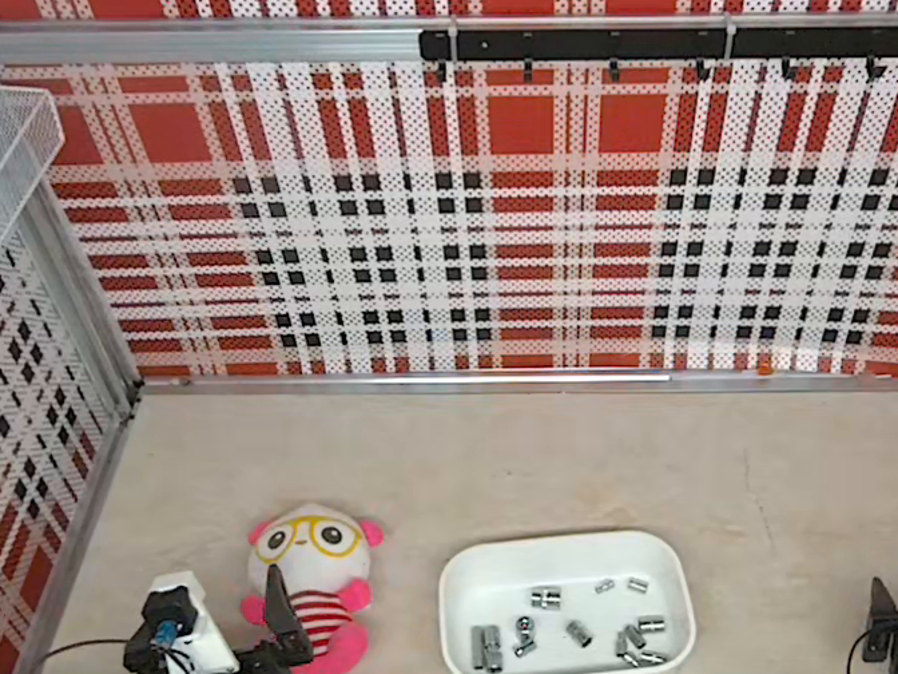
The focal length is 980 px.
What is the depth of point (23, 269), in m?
1.064
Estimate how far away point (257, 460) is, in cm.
116.8
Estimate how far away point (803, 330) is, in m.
1.257
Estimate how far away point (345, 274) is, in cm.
117.7
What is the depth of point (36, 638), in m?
1.061
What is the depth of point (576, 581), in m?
1.050
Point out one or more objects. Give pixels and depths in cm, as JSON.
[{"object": "white plastic storage box", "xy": [519, 609], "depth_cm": 101.7}]
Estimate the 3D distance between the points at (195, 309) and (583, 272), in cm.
48.0
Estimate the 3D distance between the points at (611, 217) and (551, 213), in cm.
6.9
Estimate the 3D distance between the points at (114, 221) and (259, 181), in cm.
18.3
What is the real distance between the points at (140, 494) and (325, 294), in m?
0.323
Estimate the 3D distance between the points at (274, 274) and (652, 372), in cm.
49.1
